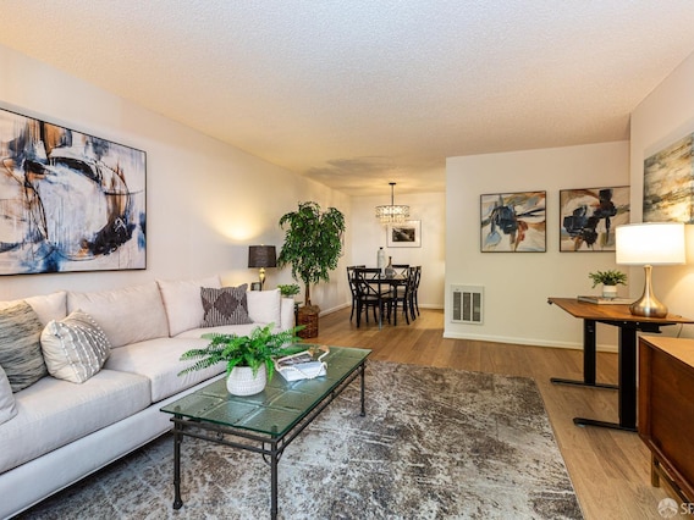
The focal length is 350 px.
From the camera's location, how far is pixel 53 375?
1.85 metres

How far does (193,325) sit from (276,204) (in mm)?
2479

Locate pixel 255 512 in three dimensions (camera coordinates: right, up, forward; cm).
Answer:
(-40, -112, 155)

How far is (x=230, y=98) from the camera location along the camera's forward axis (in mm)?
2886

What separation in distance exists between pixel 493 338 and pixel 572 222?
172cm

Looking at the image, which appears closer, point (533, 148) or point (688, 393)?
point (688, 393)

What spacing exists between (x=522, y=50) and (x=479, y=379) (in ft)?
8.51

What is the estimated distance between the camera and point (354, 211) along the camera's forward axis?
7.79m

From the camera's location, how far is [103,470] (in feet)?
6.13

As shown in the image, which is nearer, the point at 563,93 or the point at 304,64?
the point at 304,64

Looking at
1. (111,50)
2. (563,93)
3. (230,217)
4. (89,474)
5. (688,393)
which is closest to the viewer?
(688,393)

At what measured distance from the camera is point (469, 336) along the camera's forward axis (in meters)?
4.66

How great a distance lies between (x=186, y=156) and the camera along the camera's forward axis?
3.57 m

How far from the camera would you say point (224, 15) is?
1.88m

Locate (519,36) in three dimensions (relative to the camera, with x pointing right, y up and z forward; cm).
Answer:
(102, 132, 204)

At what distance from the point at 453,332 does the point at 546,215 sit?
1.89 m

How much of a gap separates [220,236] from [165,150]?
107cm

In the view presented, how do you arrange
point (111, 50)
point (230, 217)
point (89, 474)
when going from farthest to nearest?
point (230, 217)
point (111, 50)
point (89, 474)

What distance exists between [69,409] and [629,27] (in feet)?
11.6

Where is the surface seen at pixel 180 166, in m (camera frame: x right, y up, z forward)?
(-1.67, 0.94, 3.51)

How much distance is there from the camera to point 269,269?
4883 millimetres

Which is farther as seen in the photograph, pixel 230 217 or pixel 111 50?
pixel 230 217

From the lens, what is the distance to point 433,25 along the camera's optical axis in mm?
1950
